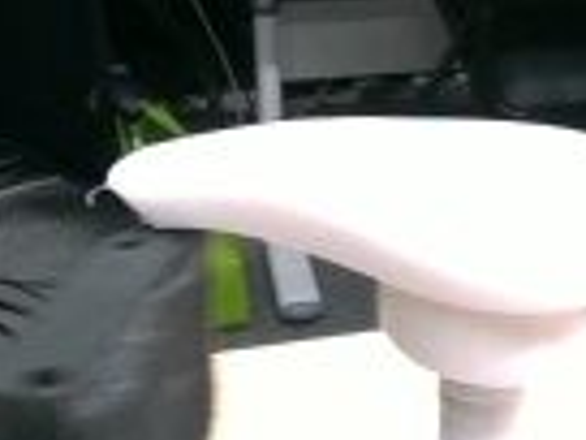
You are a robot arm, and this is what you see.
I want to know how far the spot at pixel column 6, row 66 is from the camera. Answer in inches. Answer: 68.7 inches
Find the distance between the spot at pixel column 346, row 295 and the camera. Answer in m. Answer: 1.518 metres
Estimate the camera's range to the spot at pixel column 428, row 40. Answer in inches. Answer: 61.7 inches
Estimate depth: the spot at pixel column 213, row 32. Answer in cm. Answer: 186.6 centimetres
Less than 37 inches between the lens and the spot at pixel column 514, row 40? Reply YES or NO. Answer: NO
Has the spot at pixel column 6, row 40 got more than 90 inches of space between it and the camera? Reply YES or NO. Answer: NO
